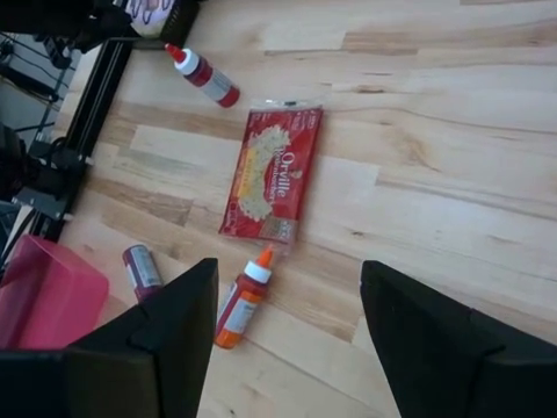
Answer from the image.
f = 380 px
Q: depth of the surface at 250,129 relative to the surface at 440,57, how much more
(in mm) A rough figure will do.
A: 83 mm
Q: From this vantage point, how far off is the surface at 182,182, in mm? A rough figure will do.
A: 530 mm
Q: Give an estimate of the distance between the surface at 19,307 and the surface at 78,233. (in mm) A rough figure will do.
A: 162 mm
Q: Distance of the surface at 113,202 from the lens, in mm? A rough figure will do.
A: 601 mm
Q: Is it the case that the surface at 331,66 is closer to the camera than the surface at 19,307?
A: yes
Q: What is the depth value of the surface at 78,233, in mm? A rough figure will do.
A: 628 mm
